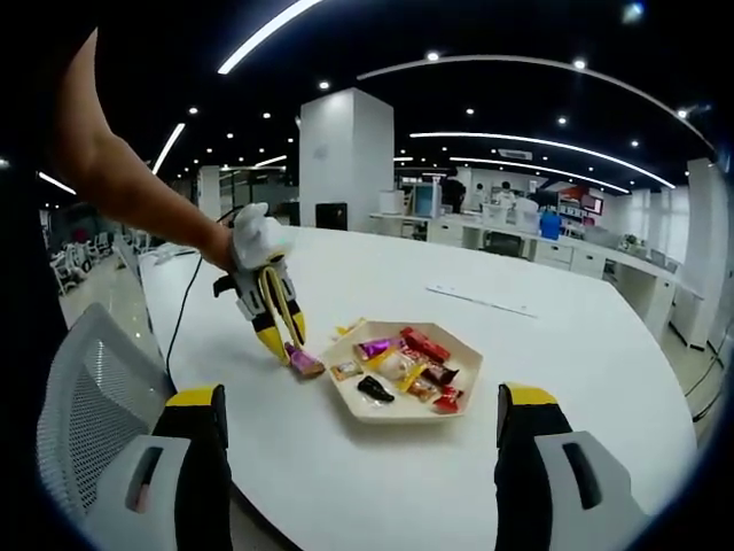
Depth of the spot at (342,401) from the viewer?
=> 0.9 feet.
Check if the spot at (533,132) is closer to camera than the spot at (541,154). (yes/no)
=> Yes.
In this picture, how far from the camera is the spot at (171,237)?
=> 0.9 feet.
